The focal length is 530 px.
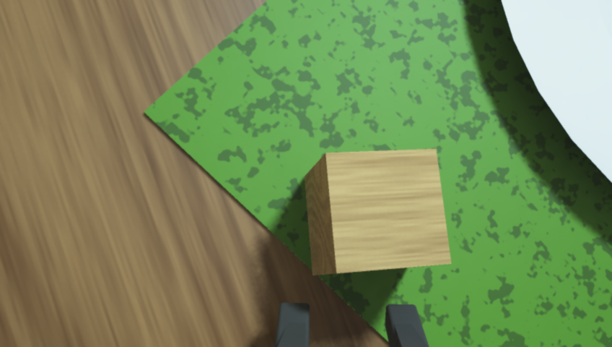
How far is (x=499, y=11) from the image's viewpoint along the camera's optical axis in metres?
0.204

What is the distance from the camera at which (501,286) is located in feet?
0.596

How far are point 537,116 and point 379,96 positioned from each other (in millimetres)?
62

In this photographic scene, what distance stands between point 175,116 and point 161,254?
0.045 metres

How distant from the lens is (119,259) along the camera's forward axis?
16.2cm

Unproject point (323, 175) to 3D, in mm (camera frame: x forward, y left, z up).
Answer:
(149, -5, -1)

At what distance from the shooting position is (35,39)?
0.171m

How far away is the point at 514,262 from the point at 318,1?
0.378ft

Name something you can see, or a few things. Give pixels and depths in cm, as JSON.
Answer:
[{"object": "block", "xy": [376, 211], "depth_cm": 14.5}]

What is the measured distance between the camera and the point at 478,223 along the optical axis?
18.5cm

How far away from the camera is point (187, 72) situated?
0.580 ft

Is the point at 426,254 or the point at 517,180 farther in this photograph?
the point at 517,180

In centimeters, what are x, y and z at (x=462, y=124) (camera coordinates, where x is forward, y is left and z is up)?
(19.2, -5.7, 1.8)

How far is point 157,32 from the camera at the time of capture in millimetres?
179

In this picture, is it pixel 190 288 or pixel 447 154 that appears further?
pixel 447 154

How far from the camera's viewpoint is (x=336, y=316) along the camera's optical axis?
17.0 centimetres

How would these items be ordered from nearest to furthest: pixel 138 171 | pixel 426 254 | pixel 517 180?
pixel 426 254, pixel 138 171, pixel 517 180
